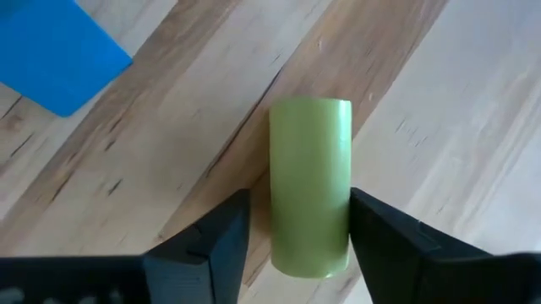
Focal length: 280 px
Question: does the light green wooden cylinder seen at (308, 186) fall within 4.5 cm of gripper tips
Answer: Yes

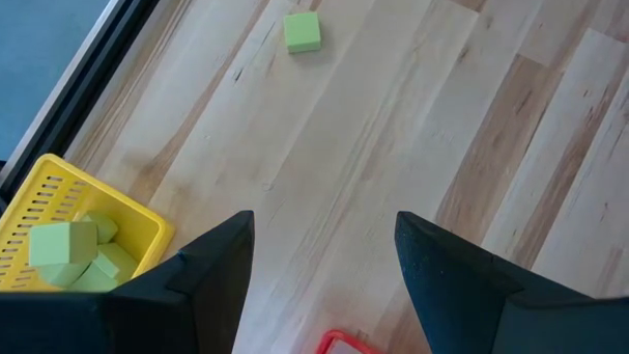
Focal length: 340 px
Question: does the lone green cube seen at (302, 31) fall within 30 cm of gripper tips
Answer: Yes

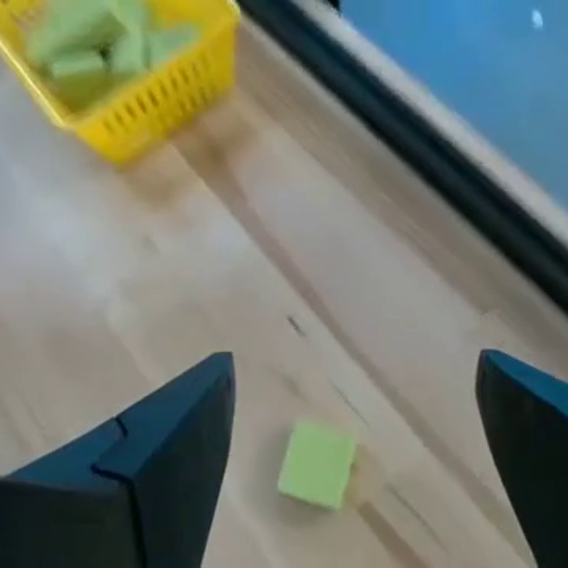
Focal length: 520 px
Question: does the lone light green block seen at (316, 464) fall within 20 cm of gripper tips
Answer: Yes

